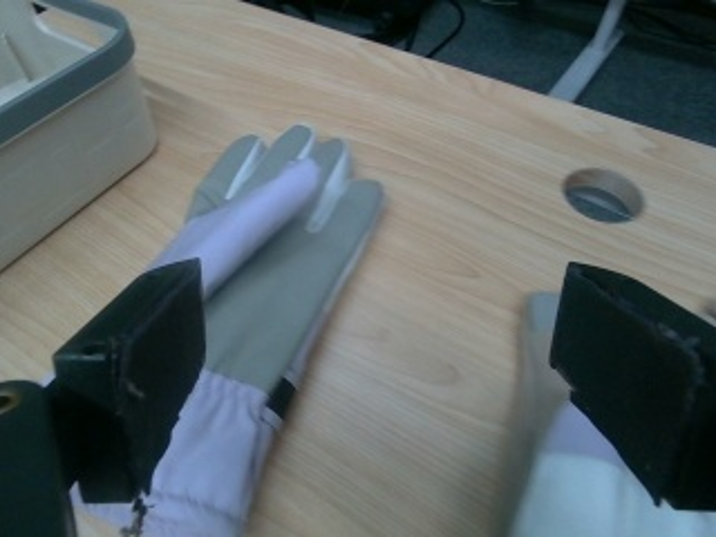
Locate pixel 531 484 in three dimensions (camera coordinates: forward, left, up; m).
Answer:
(0.179, -0.062, -0.078)

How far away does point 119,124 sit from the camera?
0.304 meters

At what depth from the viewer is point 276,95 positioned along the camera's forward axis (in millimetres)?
389

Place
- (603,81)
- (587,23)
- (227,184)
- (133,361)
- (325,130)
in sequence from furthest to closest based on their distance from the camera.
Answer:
(587,23)
(603,81)
(325,130)
(227,184)
(133,361)

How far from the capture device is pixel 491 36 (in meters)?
1.571

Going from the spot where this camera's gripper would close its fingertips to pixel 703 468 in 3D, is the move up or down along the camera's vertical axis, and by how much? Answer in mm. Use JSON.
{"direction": "down", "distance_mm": 21}

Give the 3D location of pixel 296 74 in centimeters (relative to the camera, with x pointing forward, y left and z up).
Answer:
(40.5, 5.2, 16.3)

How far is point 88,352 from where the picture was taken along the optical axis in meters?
0.061

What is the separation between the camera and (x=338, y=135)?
358 mm

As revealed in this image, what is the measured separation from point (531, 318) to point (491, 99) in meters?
0.206

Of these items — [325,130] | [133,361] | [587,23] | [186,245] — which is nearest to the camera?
[133,361]

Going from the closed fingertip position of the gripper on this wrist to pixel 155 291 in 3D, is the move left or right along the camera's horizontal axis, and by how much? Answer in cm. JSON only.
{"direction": "left", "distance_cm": 3.5}

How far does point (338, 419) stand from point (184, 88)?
306 mm

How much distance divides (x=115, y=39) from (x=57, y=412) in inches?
11.23

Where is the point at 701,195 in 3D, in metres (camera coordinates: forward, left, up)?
(0.323, -0.220, 0.047)

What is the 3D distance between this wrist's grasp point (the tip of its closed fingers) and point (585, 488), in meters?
0.117

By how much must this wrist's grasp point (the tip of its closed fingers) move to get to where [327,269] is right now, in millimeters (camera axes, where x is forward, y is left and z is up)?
(148, 19, 6)

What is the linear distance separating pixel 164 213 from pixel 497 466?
24.5cm

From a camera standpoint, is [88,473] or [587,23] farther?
[587,23]

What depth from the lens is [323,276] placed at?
0.846ft

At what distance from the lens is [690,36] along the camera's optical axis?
1519 millimetres

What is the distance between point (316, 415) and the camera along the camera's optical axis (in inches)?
9.26

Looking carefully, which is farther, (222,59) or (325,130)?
(222,59)

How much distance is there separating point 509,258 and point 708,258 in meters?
0.115

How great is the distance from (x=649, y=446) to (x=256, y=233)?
199mm

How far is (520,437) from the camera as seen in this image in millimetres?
228

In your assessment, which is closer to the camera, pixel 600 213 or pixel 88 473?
pixel 88 473
